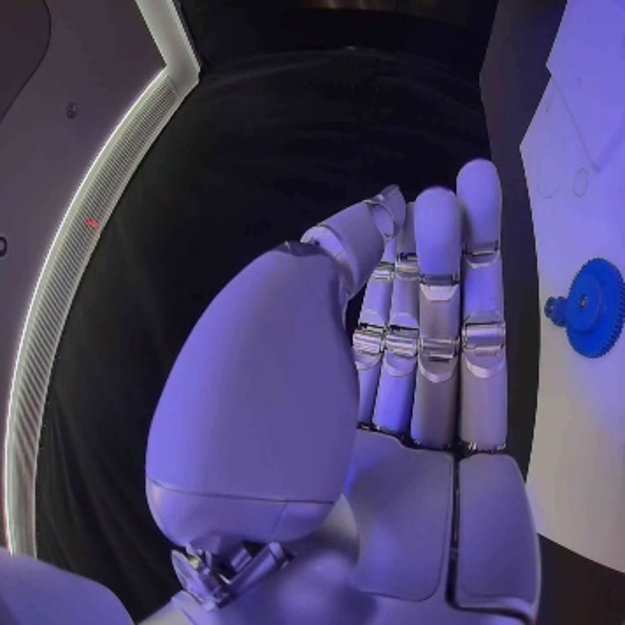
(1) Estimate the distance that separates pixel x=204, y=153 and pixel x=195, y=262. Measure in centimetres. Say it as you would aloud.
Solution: forty centimetres
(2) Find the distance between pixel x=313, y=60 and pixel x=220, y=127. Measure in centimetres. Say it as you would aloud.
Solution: forty-six centimetres
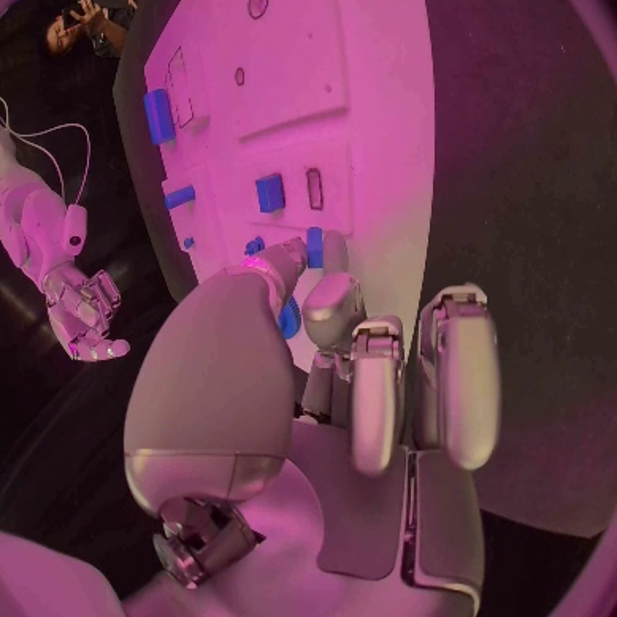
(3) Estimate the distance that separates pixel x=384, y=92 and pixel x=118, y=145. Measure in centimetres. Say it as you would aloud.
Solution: one hundred fourteen centimetres
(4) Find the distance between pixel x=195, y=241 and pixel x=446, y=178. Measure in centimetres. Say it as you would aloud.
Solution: thirty-one centimetres
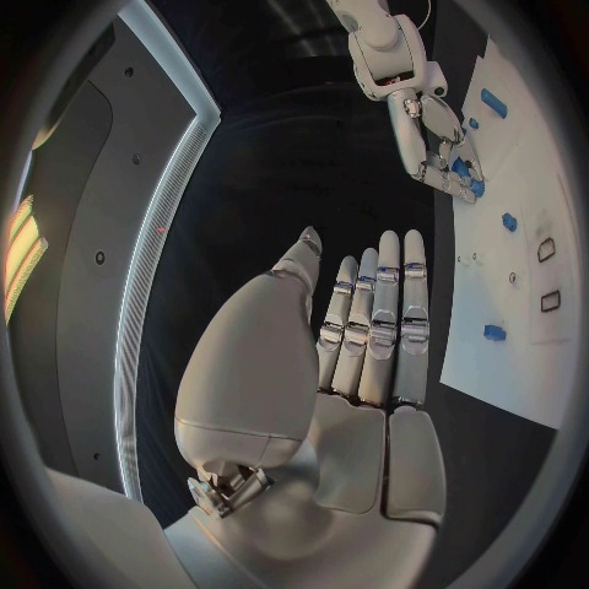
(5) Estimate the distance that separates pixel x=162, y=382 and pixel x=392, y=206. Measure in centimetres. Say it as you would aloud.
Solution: one hundred twenty-five centimetres
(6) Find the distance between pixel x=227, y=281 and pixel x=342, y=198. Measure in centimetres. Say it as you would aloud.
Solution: fifty-three centimetres
